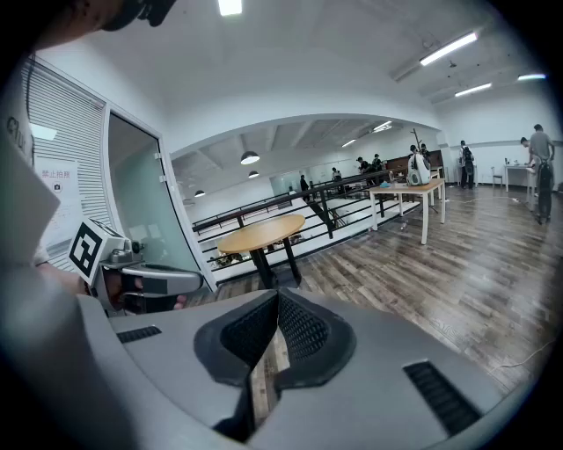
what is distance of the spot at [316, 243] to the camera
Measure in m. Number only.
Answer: 2.23
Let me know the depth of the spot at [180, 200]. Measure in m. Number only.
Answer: 1.61
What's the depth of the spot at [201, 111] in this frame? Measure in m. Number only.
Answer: 1.49
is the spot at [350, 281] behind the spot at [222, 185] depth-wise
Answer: nope
